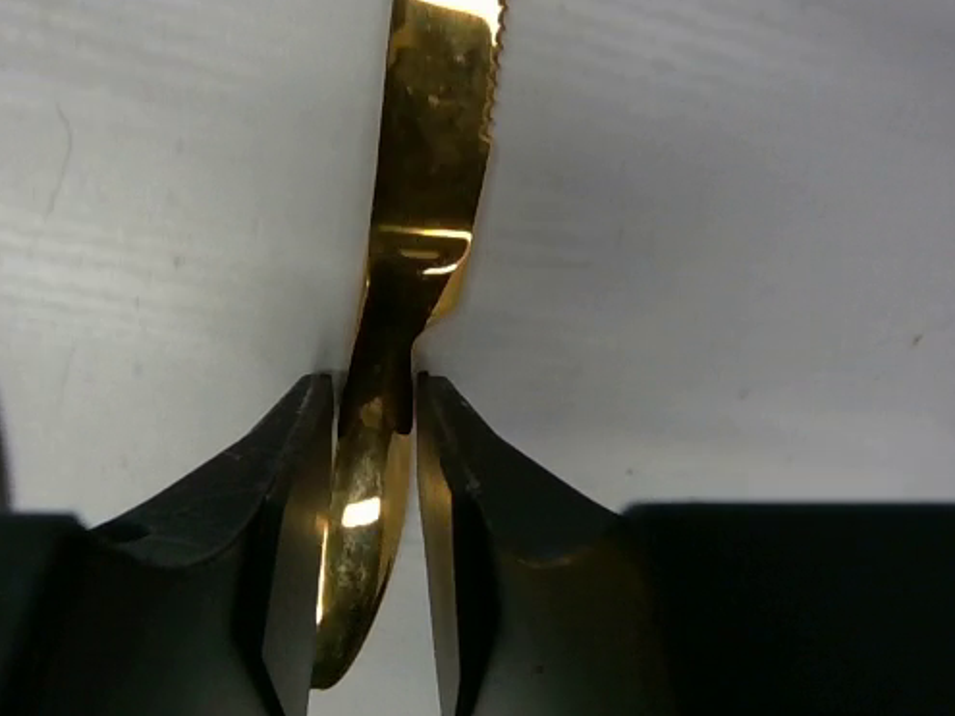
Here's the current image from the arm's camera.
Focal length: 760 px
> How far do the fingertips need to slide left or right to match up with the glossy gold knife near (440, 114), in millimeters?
11 to the right
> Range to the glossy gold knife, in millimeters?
127
